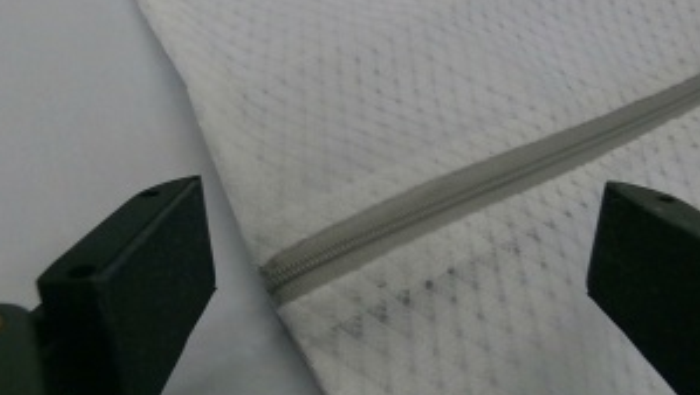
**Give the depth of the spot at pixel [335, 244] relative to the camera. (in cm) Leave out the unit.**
13.0

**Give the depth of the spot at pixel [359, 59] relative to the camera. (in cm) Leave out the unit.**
16.4

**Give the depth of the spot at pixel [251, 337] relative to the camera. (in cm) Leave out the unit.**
11.7

